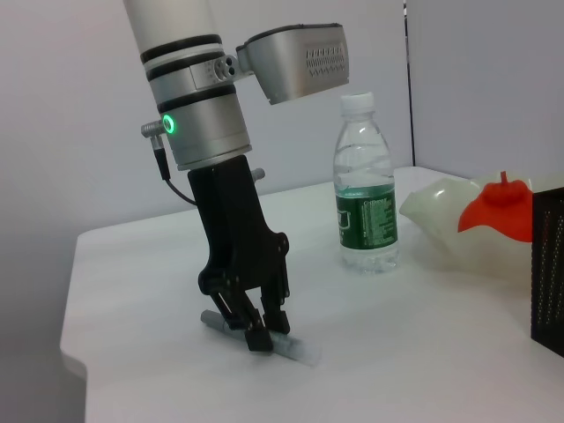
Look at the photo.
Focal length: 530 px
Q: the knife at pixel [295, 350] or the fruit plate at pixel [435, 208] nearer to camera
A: the knife
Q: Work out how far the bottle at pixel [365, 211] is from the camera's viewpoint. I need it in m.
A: around 0.516 metres
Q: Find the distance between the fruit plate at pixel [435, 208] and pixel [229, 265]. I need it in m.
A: around 0.318 metres
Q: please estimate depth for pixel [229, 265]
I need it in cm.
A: around 36.8 centimetres
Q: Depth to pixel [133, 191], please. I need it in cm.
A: around 85.8 centimetres
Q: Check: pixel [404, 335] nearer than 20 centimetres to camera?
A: no
